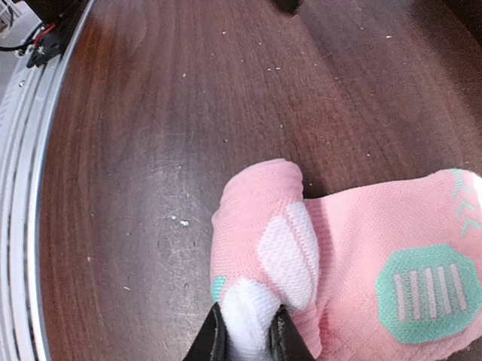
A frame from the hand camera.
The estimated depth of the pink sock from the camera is 9.7cm.
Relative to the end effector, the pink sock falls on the right.
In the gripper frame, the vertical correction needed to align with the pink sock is 1.3cm up.
